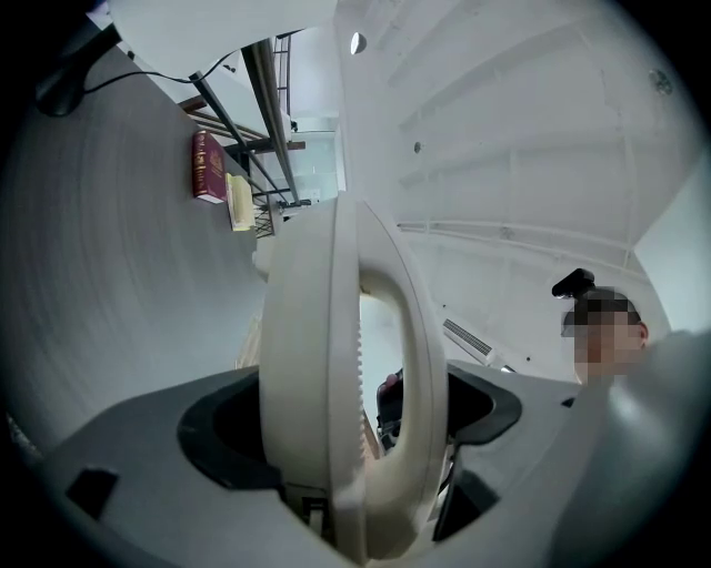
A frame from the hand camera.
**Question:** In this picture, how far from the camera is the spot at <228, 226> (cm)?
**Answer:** roughly 60.5 cm

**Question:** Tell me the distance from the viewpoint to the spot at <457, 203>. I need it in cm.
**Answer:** roughly 252.4 cm

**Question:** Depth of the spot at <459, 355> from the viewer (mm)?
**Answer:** roughly 2059 mm

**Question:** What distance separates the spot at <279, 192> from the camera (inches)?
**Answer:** roughly 76.3 in

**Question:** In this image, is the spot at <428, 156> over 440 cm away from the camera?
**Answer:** no

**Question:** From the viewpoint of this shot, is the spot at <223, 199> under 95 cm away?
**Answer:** yes

